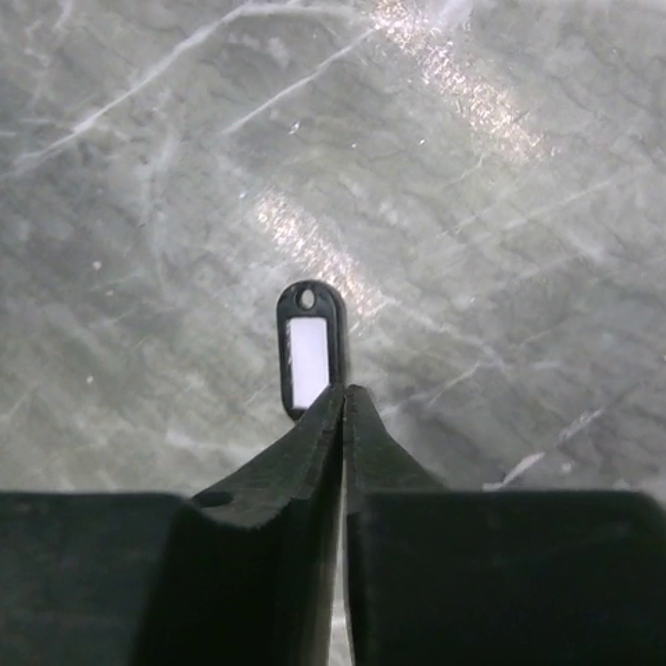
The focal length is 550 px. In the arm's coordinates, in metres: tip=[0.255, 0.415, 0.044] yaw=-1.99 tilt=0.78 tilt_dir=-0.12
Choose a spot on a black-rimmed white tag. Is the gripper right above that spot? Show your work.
Black-rimmed white tag: at (311, 311)
Going straight down, the gripper lands at: (371, 375)
Offset right in the picture ≈ -0.019 m
Offset up in the picture ≈ 0.020 m
Picture right, in the arm's axes = (cos(yaw), sin(yaw)) = (cos(-1.99), sin(-1.99)) = (-0.407, -0.913)
Picture up, in the arm's axes = (-sin(yaw), cos(yaw)) = (0.913, -0.407)
Move = offset right × picture right + offset up × picture up = -0.019 × (-0.407, -0.913) + 0.020 × (0.913, -0.407) = (0.026, 0.009) m
Target = tip + move = (0.255, 0.415) + (0.026, 0.009) = (0.281, 0.424) m
Length of the move = √(0.026² + 0.009²) = 0.028 m
Lined up (within 0.02 m)? 0.028 ≥ 0.02, so no
